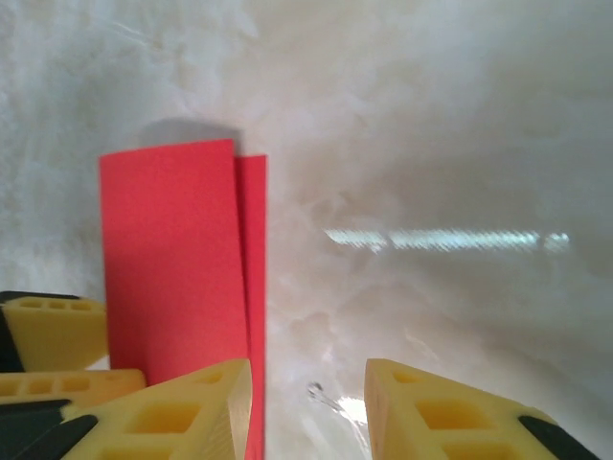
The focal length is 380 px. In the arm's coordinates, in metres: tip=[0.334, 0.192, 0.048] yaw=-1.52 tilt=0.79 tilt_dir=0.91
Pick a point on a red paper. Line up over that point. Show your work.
Red paper: pixel (173, 264)
Spot straight below the gripper: (377, 345)
Error right in the image ≈ -0.089 m
Error up in the image ≈ 0.026 m
Image right, in the arm's axes = (cos(yaw), sin(yaw)) = (cos(-1.52), sin(-1.52)) = (0.051, -0.999)
Image up, in the arm's axes = (-sin(yaw), cos(yaw)) = (0.999, 0.051)
Move = error right × image right + error up × image up = -0.089 × (0.051, -0.999) + 0.026 × (0.999, 0.051) = (0.021, 0.090) m
Goal = tip + move = (0.334, 0.192) + (0.021, 0.090) = (0.355, 0.282) m
Distance to move = √(0.021² + 0.090²) = 0.092 m
Lined up before the move (within 0.02 m)? 0.092 ≥ 0.02, so no
